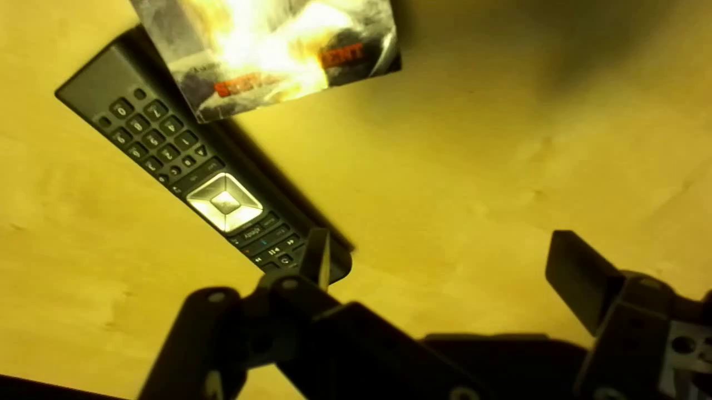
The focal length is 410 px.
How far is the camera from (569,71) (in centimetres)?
22.2

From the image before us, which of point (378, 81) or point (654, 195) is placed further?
point (654, 195)

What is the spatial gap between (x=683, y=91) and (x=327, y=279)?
0.232m

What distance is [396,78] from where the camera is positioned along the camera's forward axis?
220 millimetres

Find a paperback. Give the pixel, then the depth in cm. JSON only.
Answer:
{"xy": [272, 61], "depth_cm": 18.3}

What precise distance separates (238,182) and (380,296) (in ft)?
0.514

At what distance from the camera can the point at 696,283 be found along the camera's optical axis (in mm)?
325

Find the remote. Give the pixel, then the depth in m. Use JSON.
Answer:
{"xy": [208, 166], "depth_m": 0.216}

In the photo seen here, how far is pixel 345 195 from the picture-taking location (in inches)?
10.44

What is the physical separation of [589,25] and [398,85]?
0.101 m

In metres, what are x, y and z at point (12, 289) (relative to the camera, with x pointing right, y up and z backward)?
(-0.255, -0.064, -0.302)

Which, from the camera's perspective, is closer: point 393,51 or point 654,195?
point 393,51

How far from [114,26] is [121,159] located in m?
0.076

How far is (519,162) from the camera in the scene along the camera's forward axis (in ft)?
0.837

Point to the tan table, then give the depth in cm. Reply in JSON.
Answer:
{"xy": [490, 166], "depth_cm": 25.7}

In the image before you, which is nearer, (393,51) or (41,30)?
(393,51)

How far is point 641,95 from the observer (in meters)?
0.232

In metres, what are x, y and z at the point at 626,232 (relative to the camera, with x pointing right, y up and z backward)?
(0.191, -0.022, -0.292)

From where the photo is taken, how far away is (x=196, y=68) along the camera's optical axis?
0.185m

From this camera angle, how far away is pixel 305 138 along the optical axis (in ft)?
0.785
